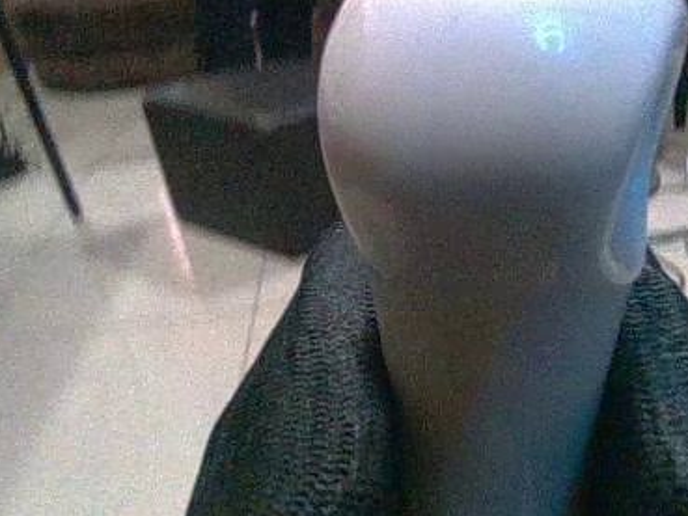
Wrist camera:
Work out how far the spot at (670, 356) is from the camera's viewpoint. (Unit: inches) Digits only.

2.6

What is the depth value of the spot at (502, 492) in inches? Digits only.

2.6

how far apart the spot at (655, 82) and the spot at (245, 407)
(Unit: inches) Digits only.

1.7

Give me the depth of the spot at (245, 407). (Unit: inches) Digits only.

2.7

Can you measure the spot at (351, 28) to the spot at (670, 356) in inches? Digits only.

1.5

